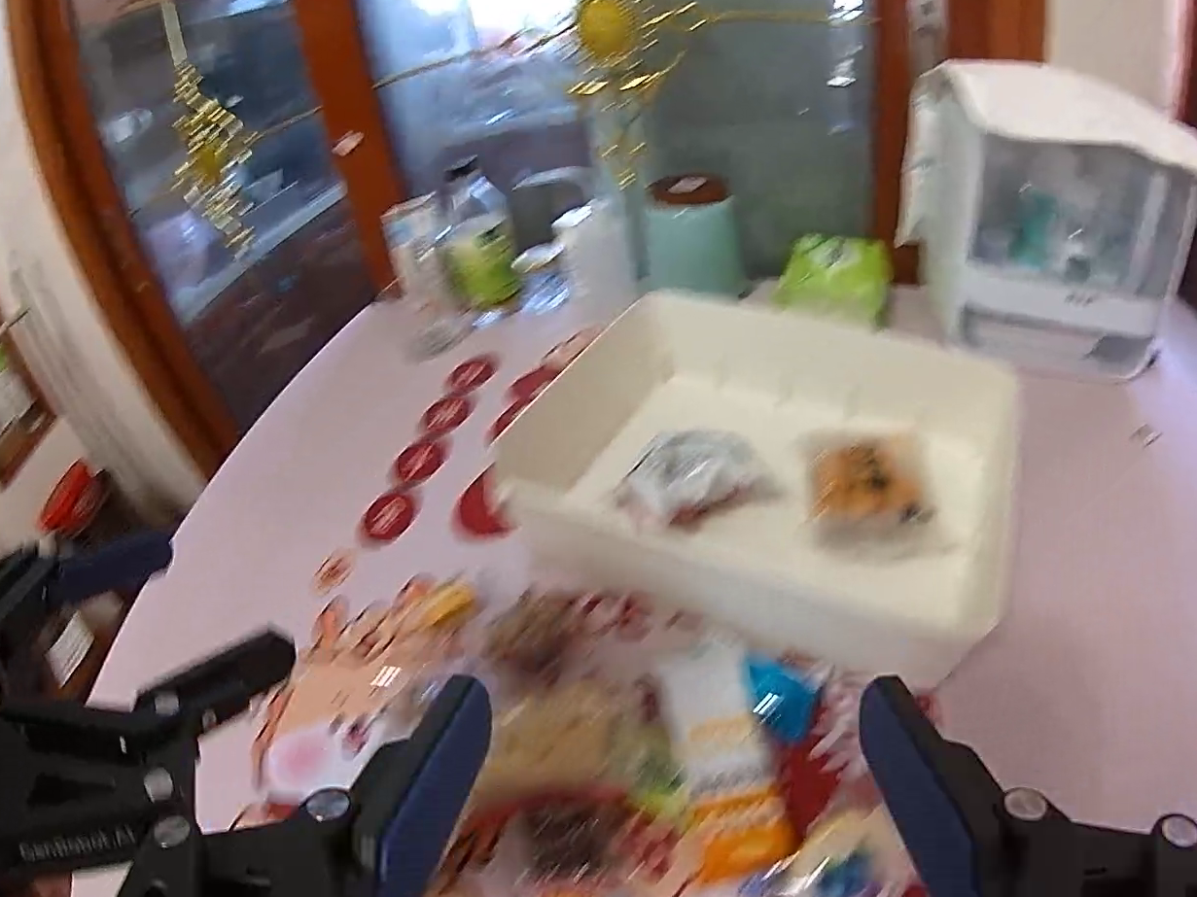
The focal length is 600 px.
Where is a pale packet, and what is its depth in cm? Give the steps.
Location: (692, 473)
Edges: (615, 503), (753, 450)
Size in pixels = √((753 − 615)² + (503 − 450)²) = 148 px
Real size ≈ 10.3 cm
Distance = focal length × real size ÷ size in pixels = 600 × 10.3 ÷ 148 = 41.8 cm
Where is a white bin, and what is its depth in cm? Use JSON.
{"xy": [751, 575], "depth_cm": 29.6}
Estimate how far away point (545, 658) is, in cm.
35.1
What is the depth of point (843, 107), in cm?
53.1
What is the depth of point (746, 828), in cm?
26.2
